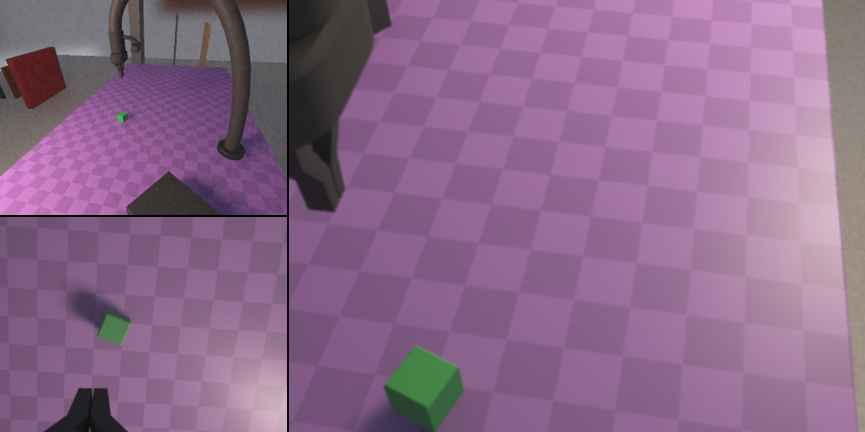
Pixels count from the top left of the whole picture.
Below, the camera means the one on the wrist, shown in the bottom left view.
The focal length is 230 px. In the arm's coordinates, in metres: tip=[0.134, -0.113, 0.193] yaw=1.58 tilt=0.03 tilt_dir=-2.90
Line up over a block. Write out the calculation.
Block: pixel (114, 326)
Going straight down, the gripper lands at: (105, 320)
Error right in the picture ~ 0.011 m
Error up in the picture ~ -0.008 m
Picture right, in the arm's axes = (cos(yaw), sin(yaw)) = (cos(1.58), sin(1.58)) = (-0.009, 1.000)
Picture up, in the arm's axes = (-sin(yaw), cos(yaw)) = (-1.000, -0.009)
Move = error right * picture right + error up * picture up = 0.011 * (-0.009, 1.000) + (-0.008) * (-1.000, -0.009) = (0.008, 0.011) m
Goal = tip + move = (0.134, -0.113) + (0.008, 0.011) = (0.142, -0.102) m
Distance to move = sqrt(0.008**2 + 0.011**2) = 0.014 m
Lined up before the move (within 0.02 m)? 0.014 < 0.02, so yes
